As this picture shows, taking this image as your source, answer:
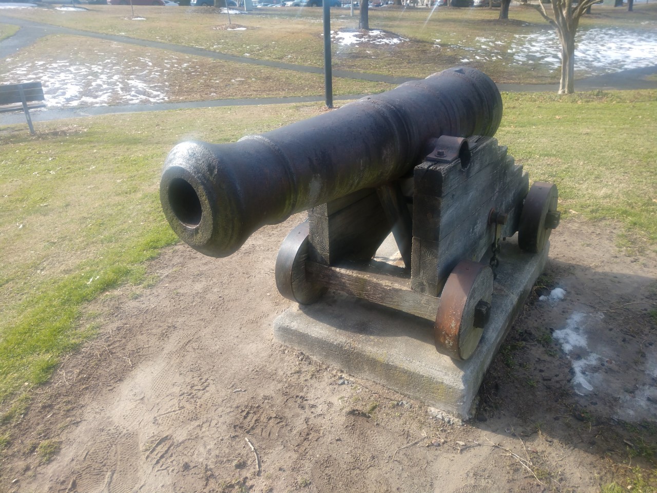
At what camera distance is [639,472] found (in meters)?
2.67

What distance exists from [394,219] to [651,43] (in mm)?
27837

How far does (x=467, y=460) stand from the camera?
279 centimetres

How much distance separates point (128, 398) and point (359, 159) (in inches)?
83.6

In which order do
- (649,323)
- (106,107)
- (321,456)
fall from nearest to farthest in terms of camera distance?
(321,456) → (649,323) → (106,107)

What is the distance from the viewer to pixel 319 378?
344 centimetres

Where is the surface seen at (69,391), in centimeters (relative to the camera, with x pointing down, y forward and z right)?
(95, 341, -171)

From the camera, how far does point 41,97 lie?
11.6 metres

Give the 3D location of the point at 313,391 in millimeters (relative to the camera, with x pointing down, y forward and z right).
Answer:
(928, 3320, -94)

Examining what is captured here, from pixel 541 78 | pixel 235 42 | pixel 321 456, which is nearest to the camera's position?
pixel 321 456

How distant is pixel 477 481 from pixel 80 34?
97.1ft

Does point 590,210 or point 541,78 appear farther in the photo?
point 541,78

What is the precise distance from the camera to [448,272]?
318 centimetres

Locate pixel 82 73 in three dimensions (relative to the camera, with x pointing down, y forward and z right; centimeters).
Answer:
(-605, 1817, -861)

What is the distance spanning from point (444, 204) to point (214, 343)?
201cm

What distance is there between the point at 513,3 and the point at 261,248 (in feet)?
160

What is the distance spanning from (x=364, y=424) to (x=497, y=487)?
0.79m

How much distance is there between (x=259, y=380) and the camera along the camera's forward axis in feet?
11.3

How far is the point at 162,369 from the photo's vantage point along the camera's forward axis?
141 inches

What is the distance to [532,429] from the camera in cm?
298

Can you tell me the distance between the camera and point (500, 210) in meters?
3.95

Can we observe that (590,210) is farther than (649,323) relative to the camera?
Yes

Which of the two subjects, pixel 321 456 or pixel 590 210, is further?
pixel 590 210
